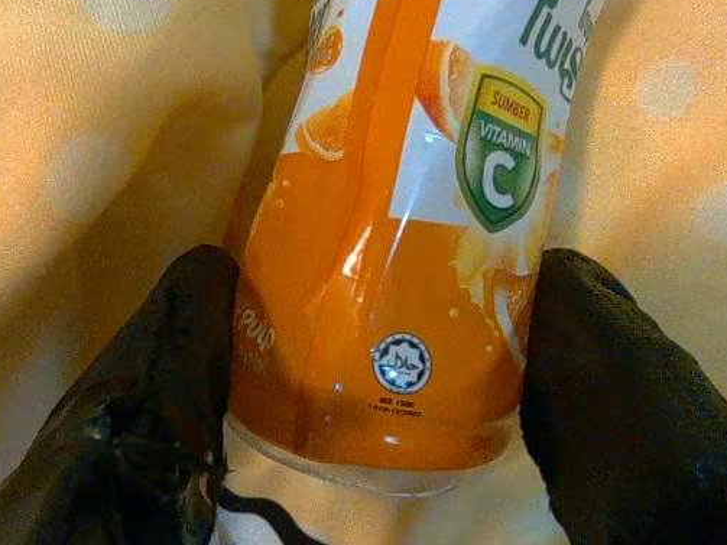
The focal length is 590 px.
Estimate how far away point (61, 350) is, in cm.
8.8
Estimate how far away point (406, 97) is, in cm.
7.7
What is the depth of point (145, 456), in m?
0.061
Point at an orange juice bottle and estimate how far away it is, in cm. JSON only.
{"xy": [405, 175], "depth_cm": 7.5}
